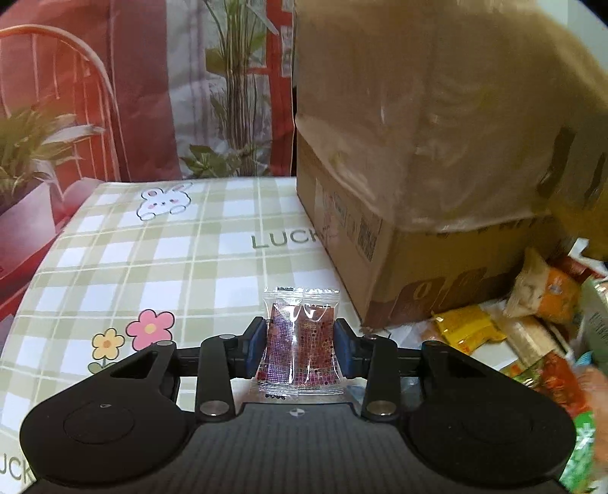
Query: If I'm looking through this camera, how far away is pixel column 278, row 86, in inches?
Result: about 25.3 inches
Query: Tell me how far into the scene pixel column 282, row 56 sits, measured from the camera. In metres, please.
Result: about 0.600 metres
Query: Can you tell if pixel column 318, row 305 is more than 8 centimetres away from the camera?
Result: yes
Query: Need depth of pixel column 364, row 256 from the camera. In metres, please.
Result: about 0.176 metres
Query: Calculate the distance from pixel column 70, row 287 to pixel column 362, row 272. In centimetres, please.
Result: about 27.2 centimetres
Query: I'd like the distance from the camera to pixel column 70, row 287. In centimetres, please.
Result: about 21.5 centimetres
